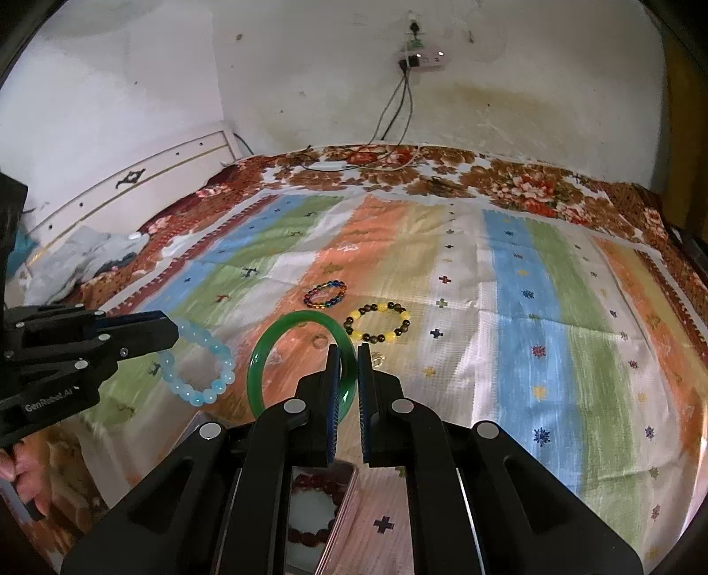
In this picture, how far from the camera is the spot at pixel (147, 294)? About 44.4 centimetres
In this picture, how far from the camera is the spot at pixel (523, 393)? About 24.4 centimetres
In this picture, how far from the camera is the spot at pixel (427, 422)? About 7.0 centimetres
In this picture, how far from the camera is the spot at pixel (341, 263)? About 47.4 centimetres
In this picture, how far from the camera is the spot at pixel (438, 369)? About 28.5 centimetres
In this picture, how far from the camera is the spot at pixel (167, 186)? About 85.8 centimetres
